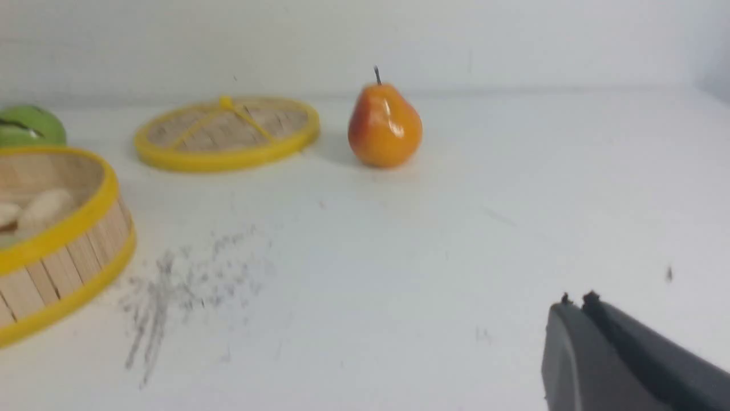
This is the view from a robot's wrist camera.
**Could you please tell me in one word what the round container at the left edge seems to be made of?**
Bamboo

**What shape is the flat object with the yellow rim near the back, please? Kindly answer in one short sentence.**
It is round, like a shallow disc.

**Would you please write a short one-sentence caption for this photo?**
A pear sits near a round lid and an open basket on a white surface, with a dark gripper in the corner.

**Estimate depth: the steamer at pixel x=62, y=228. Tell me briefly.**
About 0.354 m from the camera.

